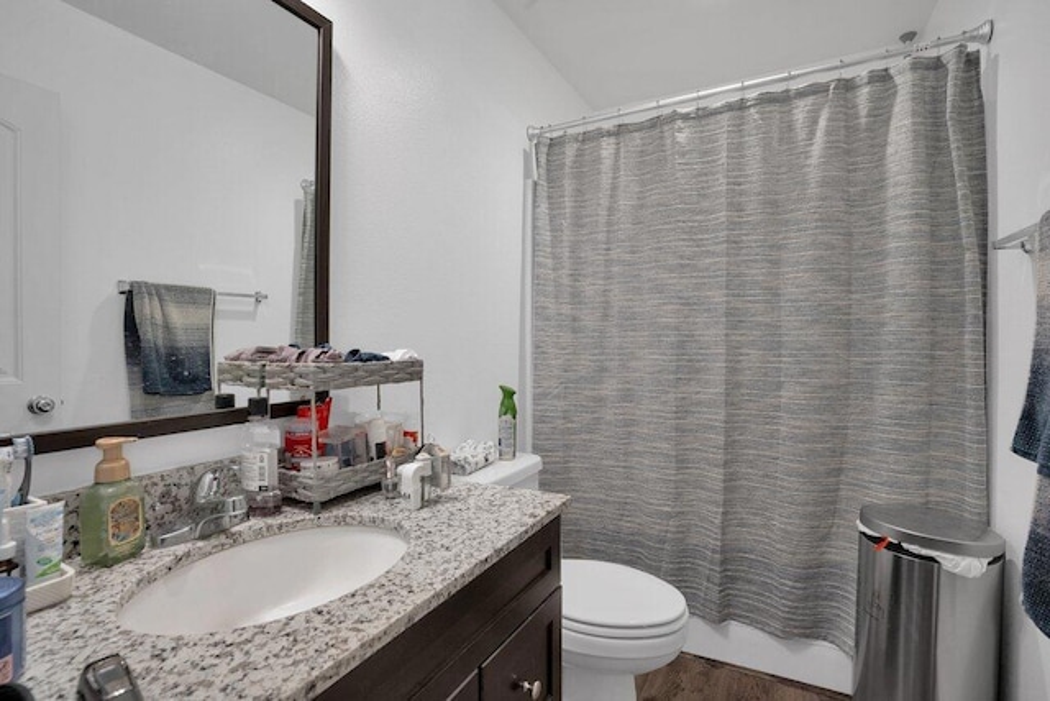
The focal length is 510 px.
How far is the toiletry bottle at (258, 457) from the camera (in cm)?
100.1
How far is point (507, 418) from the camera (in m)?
1.823
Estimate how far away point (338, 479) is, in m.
1.043
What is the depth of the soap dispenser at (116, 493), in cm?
77.9
